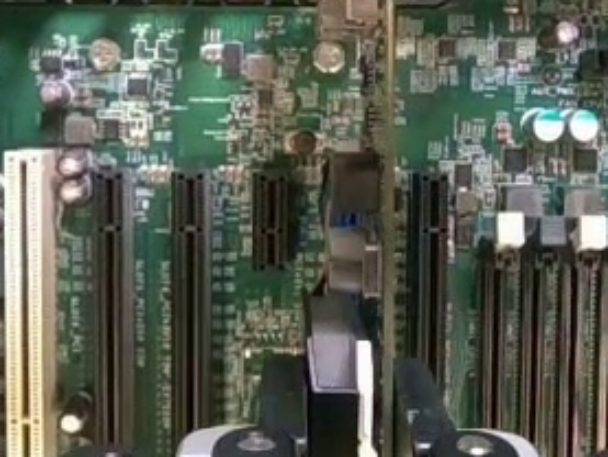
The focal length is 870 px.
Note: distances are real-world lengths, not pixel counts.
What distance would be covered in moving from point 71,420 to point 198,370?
3.4 centimetres

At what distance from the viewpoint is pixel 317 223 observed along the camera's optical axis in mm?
228

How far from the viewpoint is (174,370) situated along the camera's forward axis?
9.01 inches

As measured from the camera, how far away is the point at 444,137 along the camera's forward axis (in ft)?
0.746

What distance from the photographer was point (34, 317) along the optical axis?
22.0 centimetres

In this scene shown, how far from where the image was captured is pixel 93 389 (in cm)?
22.9

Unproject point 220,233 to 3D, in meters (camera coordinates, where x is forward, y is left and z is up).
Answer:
(0.228, 0.022, -0.001)

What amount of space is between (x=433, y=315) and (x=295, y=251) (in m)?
0.039

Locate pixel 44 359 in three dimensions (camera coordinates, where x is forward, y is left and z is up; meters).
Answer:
(0.222, 0.066, -0.033)

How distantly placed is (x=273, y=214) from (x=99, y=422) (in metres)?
0.071

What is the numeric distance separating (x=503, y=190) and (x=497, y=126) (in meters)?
0.017

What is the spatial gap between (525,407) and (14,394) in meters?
0.133

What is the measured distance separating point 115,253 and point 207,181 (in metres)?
0.030

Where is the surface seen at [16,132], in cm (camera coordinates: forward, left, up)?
(22.3, 7.5, 2.5)

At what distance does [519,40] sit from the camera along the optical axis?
0.225 m

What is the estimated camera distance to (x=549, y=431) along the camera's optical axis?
235 mm

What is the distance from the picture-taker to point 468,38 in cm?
22.5

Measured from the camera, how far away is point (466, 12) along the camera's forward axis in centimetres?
22.4
